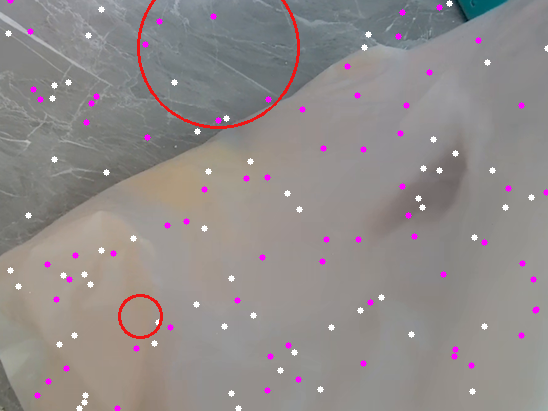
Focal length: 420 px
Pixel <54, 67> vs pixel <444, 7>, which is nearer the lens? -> pixel <54, 67>
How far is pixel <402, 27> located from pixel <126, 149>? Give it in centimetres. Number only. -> 26.1
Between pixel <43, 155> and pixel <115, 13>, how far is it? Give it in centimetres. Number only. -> 12.4
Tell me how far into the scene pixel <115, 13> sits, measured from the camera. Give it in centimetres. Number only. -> 30.2
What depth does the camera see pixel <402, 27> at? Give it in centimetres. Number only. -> 38.6
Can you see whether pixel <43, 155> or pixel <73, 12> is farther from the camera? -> pixel <73, 12>
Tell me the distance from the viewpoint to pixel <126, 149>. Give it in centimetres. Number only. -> 27.2
